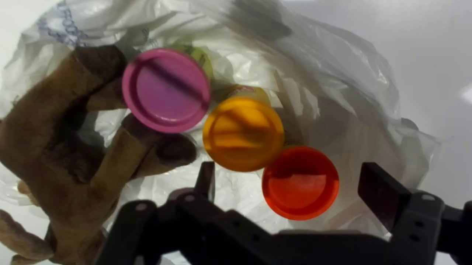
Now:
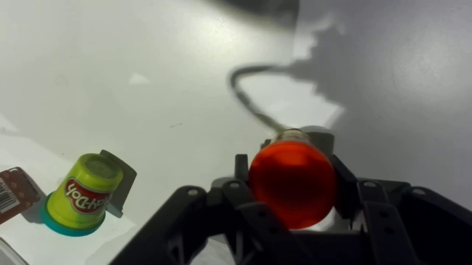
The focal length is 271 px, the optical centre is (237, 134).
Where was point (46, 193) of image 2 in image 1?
out of view
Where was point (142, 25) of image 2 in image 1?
out of view
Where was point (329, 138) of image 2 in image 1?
out of view
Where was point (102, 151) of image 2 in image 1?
out of view
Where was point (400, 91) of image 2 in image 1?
out of view
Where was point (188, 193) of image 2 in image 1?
on the gripper
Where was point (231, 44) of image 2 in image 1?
out of view
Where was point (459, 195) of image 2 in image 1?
out of view
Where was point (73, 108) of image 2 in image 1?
out of view
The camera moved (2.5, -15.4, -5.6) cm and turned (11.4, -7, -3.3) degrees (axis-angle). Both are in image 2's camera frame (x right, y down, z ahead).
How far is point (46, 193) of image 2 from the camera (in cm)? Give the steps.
Same point in image 1: out of view, so can't triangulate
Depth ~ 27.7 cm
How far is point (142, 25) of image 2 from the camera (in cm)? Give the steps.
Same point in image 1: out of view, so can't triangulate
Depth ~ 20.4 cm
